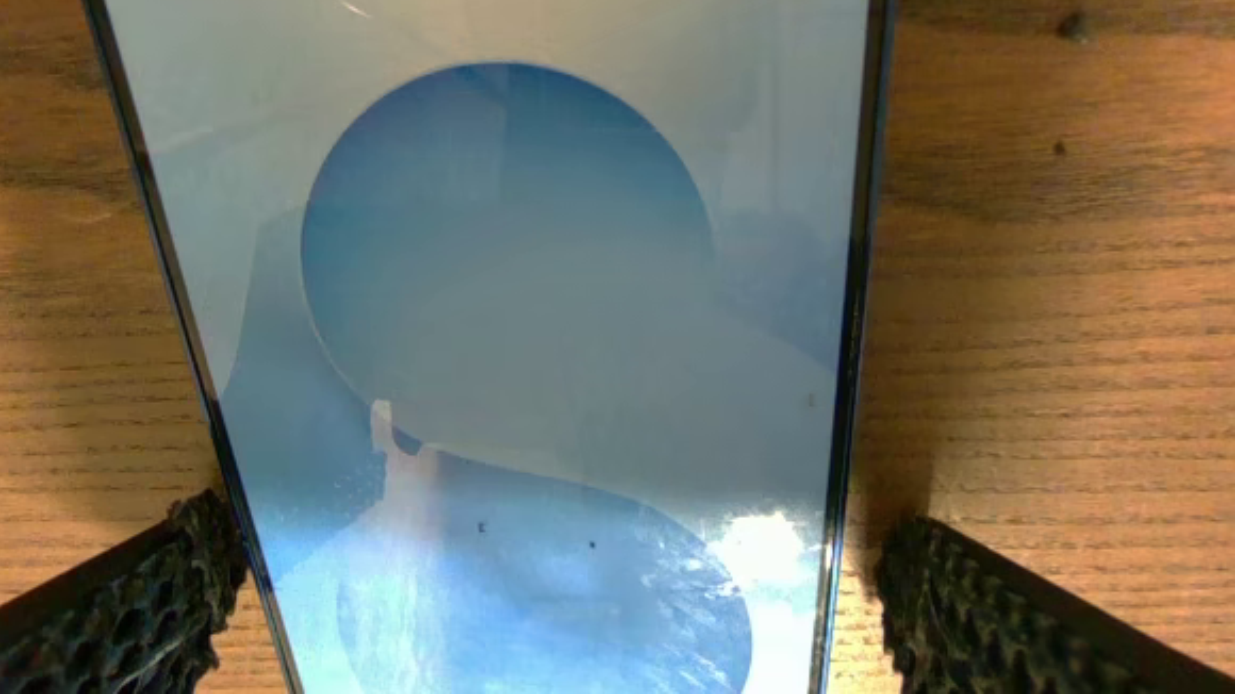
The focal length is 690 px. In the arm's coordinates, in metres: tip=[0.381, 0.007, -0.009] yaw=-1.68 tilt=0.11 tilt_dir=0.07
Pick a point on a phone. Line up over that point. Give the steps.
Phone: pixel (503, 141)
Where the gripper would land: (552, 556)
Gap right in the image ≈ -0.005 m
Gap up in the image ≈ 0.057 m
Image right, in the arm's axes = (cos(yaw), sin(yaw)) = (cos(-1.68), sin(-1.68)) = (-0.109, -0.994)
Image up, in the arm's axes = (-sin(yaw), cos(yaw)) = (0.994, -0.109)
Move = gap right · image right + gap up · image up = -0.005 · (-0.109, -0.994) + 0.057 · (0.994, -0.109) = (0.057, -0.001) m
Target = tip + move = (0.381, 0.007) + (0.057, -0.001) = (0.438, 0.006) m
Length of the move = √(0.057² + (-0.001)²) = 0.057 m
Lined up already (within 0.02 m)? 0.057 ≥ 0.02, so no
